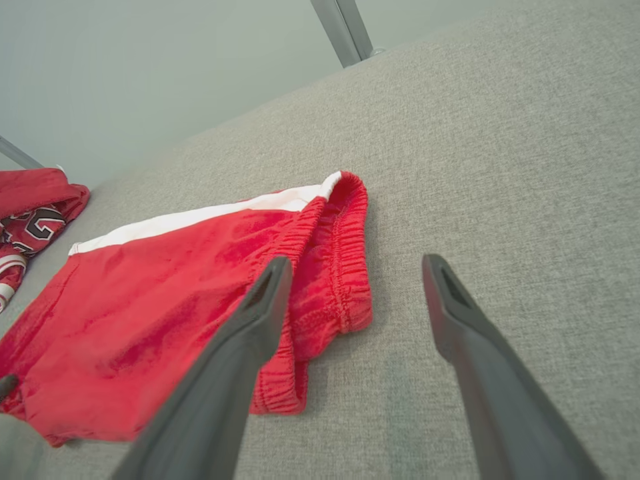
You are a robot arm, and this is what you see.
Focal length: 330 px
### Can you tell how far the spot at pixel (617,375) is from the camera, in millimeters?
approximately 104 mm

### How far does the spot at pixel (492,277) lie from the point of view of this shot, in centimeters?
approximately 14.1 cm

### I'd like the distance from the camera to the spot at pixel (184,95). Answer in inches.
approximately 28.6 in

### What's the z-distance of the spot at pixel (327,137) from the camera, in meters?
approximately 0.265 m

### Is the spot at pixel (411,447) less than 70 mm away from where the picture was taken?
no

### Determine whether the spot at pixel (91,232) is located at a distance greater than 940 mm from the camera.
no

